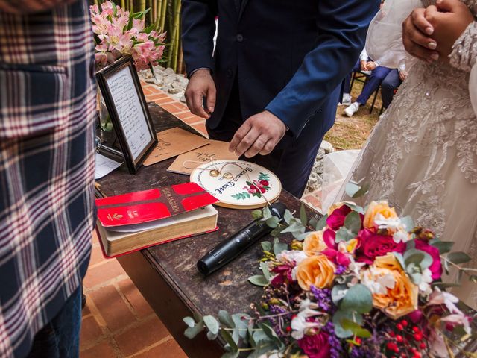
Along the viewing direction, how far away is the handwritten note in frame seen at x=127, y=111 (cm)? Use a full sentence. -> Looking through the camera, the handwritten note in frame seen at x=127, y=111 is about 105.5 centimeters away.
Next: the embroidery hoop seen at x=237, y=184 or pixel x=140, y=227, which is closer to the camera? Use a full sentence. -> Of the embroidery hoop seen at x=237, y=184 and pixel x=140, y=227, the lower depth value goes to pixel x=140, y=227.
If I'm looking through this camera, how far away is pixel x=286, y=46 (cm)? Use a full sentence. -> From where the picture was taken, pixel x=286, y=46 is about 114.5 centimeters away.
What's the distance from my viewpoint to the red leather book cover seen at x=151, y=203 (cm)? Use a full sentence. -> The red leather book cover seen at x=151, y=203 is at a depth of 90.4 centimeters.
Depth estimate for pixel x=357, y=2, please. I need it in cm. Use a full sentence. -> Relative to the camera, pixel x=357, y=2 sits at a depth of 105.4 centimeters.
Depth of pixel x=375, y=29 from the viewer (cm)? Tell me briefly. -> Along the camera's viewing axis, pixel x=375, y=29 is 119.4 centimeters out.
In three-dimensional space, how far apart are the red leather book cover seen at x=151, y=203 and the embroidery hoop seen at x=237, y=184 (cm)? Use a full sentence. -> Measured point to point, the red leather book cover seen at x=151, y=203 and the embroidery hoop seen at x=237, y=184 are 19.8 centimeters apart.
